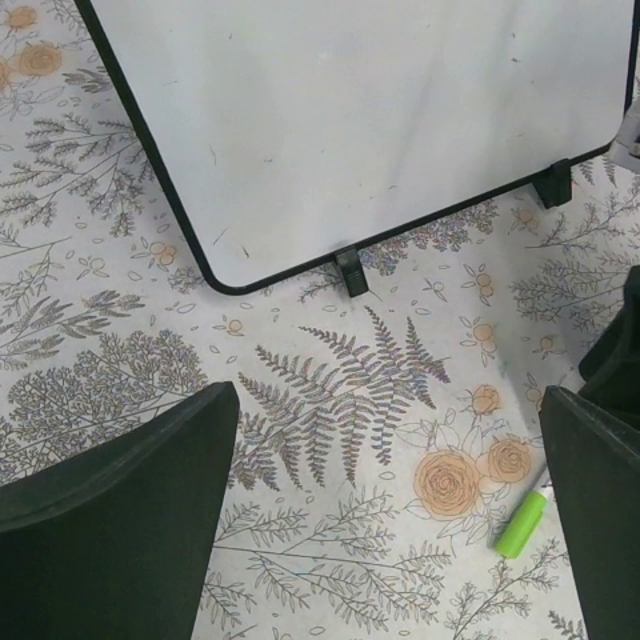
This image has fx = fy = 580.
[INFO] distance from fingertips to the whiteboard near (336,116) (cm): 20.1
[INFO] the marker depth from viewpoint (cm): 32.8
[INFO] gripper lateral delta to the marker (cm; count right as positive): +7.6
